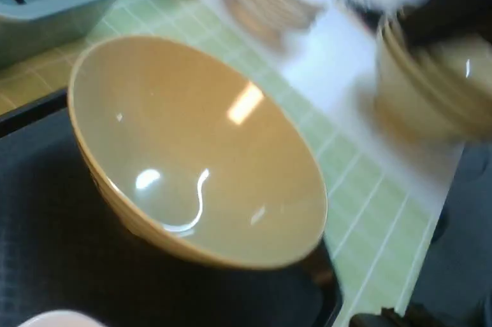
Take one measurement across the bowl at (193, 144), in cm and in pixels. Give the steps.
Real size: about 21.5 cm
Edge pixels: (82, 54), (303, 257)
Size in pixels = sqrt((303 - 82)^2 + (257 - 54)^2) = 300 px
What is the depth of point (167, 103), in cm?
49.7
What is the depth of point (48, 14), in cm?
42.2
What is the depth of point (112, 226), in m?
0.443
